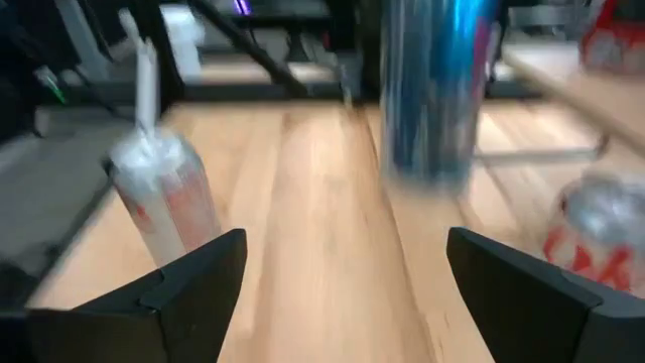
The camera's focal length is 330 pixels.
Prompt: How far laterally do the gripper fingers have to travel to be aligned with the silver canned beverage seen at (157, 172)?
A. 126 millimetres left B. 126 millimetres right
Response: A.

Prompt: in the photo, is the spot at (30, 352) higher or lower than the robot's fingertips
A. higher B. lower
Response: B.

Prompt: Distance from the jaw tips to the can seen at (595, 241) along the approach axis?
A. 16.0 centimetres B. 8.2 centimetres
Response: B.

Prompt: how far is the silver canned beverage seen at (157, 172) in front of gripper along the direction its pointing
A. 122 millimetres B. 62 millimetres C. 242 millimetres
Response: A.

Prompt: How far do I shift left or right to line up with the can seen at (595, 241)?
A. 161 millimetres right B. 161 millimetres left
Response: A.

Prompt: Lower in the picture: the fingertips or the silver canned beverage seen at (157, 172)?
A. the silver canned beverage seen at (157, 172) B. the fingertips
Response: B.

